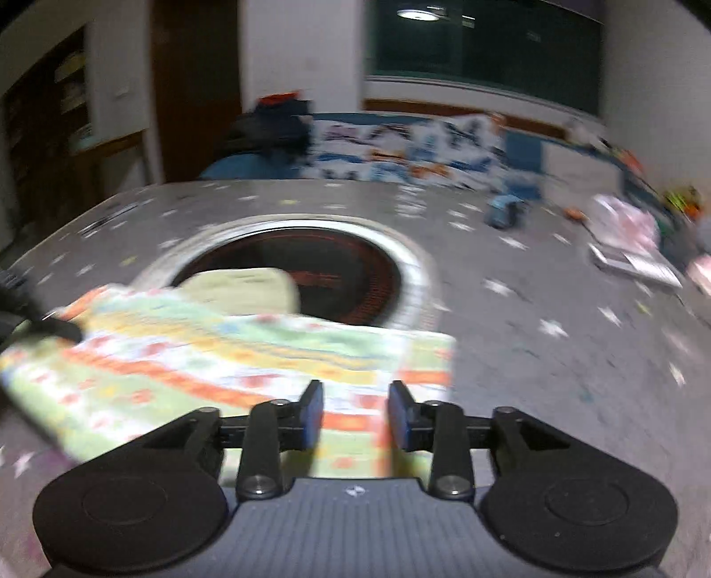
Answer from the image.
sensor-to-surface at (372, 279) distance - 31 centimeters
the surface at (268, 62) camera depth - 167 centimeters
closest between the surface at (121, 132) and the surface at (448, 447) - the surface at (448, 447)
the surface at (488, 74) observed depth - 204 centimeters
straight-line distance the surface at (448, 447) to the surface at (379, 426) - 9 centimeters
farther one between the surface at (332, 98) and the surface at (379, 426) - the surface at (332, 98)
